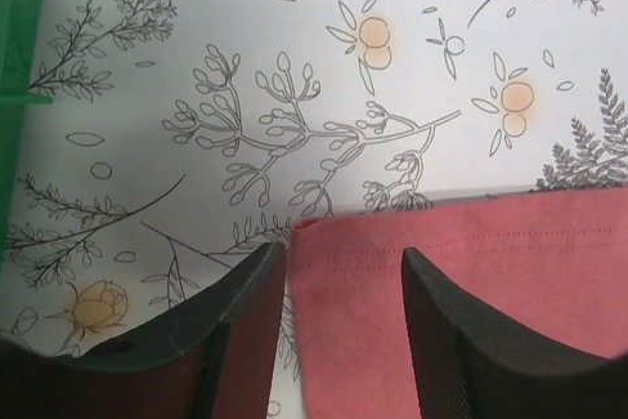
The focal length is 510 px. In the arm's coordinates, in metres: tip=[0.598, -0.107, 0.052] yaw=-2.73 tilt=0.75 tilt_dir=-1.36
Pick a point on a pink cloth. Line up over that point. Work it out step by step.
Pink cloth: pixel (606, 271)
Where the gripper would land: (323, 232)
Offset right in the image ≈ 0.116 m
Offset up in the image ≈ -0.020 m
Image right, in the arm's axes = (cos(yaw), sin(yaw)) = (cos(-2.73), sin(-2.73)) = (-0.916, -0.400)
Image up, in the arm's axes = (-sin(yaw), cos(yaw)) = (0.400, -0.916)
Move = offset right × image right + offset up × image up = 0.116 × (-0.916, -0.400) + (-0.020) × (0.400, -0.916) = (-0.114, -0.028) m
New position = tip + move = (0.598, -0.107) + (-0.114, -0.028) = (0.484, -0.135) m
Distance to move = √((-0.114)² + (-0.028)²) = 0.117 m
Lined up already (within 0.02 m)? 0.117 ≥ 0.02, so no
